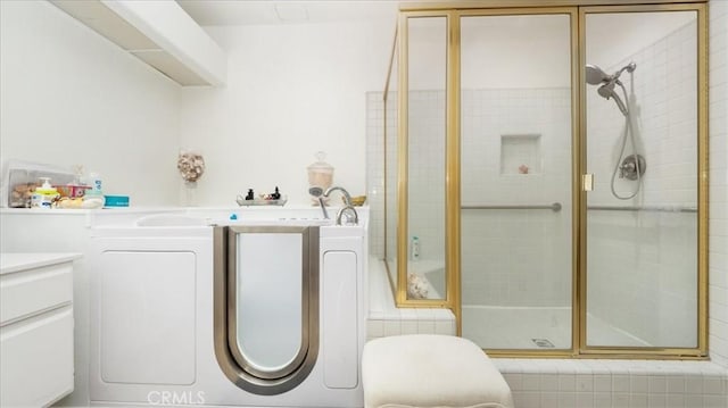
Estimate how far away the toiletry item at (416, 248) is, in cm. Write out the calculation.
Edge pixels: (415, 236), (415, 260)
Real size ≈ 12.4 cm
Size in the image = 260 - 236 = 24 px
Focal length ≈ 330 px
Distance = focal length · real size / size in the image = 330 · 12.4 / 24 = 170.5 cm
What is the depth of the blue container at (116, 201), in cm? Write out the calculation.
Edge pixels: (104, 201), (129, 201)
Real size ≈ 13.2 cm
Size in the image = 129 - 104 = 25 px
Distance = focal length · real size / size in the image = 330 · 13.2 / 25 = 174.2 cm
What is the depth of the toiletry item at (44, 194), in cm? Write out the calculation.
Edge pixels: (45, 177), (45, 208)
Real size ≈ 13.6 cm
Size in the image = 208 - 177 = 31 px
Distance = focal length · real size / size in the image = 330 · 13.6 / 31 = 144.8 cm
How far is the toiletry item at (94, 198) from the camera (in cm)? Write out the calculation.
Edge pixels: (82, 198), (104, 198)
Real size ≈ 10.2 cm
Size in the image = 104 - 82 = 22 px
Distance = focal length · real size / size in the image = 330 · 10.2 / 22 = 153.0 cm
